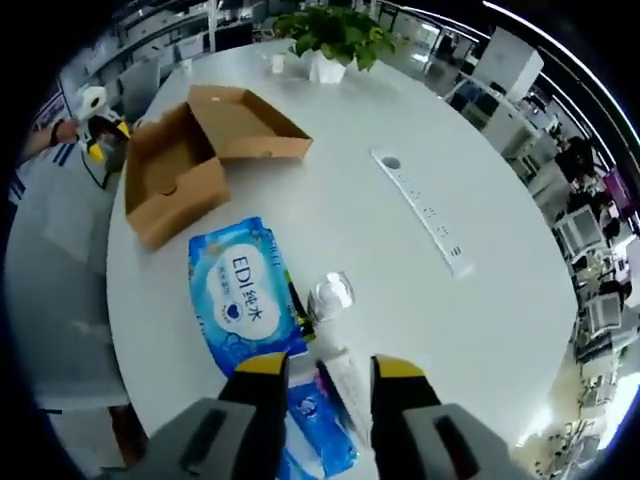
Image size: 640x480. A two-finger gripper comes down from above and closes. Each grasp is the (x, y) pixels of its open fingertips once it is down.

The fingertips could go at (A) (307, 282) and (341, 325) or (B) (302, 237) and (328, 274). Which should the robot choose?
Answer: A

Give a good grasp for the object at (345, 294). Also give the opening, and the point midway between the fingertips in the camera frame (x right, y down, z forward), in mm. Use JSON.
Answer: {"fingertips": [[302, 283], [352, 317]], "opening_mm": 52, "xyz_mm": [-1, 37, 177]}

